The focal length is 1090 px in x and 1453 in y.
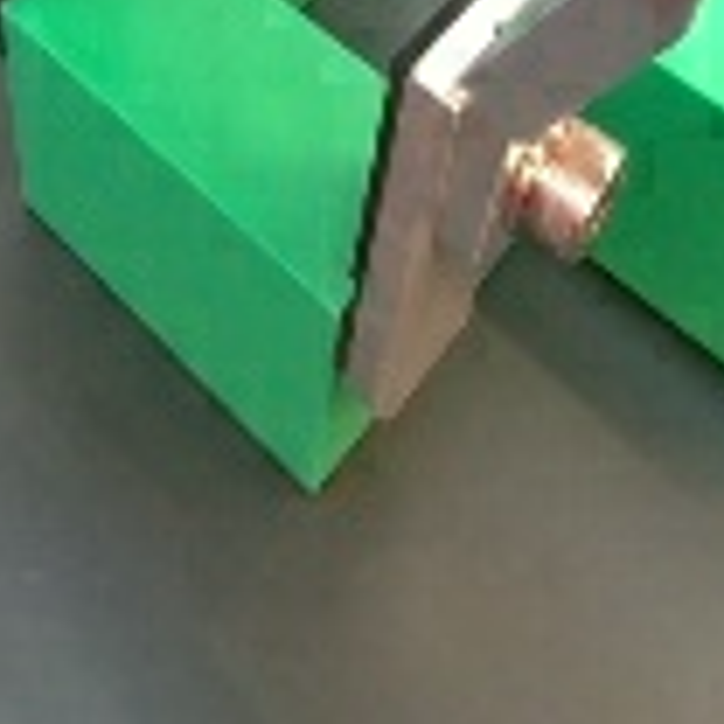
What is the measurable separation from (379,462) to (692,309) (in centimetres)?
5.0

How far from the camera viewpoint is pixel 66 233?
164 mm

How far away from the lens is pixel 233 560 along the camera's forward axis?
0.146 metres

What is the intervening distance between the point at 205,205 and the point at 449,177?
0.137 ft

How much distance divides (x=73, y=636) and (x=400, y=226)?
57 millimetres

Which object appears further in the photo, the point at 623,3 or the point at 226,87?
the point at 226,87

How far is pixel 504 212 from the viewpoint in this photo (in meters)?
0.124

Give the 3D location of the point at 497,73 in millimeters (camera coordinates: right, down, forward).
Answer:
(13, -22, 115)

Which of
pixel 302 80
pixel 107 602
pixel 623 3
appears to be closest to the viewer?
pixel 623 3

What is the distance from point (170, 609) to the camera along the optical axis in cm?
14.2

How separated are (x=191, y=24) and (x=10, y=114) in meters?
0.036

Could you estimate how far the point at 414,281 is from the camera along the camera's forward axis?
132mm

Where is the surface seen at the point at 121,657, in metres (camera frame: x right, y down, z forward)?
(-0.031, 0.029, 0.137)

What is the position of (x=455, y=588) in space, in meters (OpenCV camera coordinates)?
(0.012, 0.022, 0.150)

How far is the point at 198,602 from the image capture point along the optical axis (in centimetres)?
14.3

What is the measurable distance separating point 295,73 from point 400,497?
0.049 m

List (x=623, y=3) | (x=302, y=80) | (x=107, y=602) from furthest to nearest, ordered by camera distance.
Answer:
(x=302, y=80)
(x=107, y=602)
(x=623, y=3)

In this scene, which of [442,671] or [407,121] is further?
[442,671]

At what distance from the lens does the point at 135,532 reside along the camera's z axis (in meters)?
0.146

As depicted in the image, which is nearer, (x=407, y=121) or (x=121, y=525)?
(x=407, y=121)

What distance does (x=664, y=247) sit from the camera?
0.169 m

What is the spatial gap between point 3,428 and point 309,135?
2.12 inches

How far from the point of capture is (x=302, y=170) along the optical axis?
0.506ft
